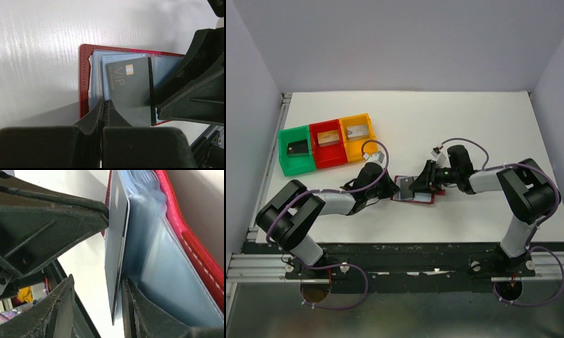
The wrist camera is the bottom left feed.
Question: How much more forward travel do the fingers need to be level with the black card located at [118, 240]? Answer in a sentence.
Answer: The fingertips would draw level with the black card located at [118, 240] after a forward move of 12mm.

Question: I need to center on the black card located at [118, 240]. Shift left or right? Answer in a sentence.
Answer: The side of the gripper that the black card located at [118, 240] is on is the right.

